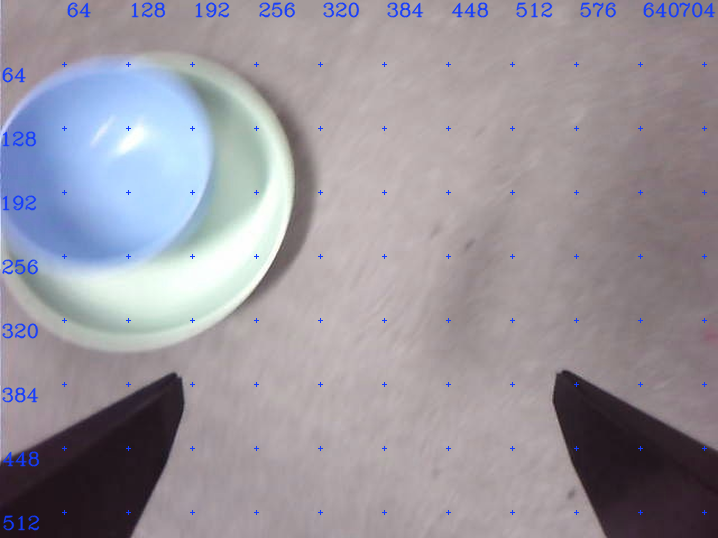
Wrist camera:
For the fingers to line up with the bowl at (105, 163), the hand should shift 185 millimeters to the left.
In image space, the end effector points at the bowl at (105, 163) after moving up.
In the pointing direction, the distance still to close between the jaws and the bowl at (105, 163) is 256 millimeters.
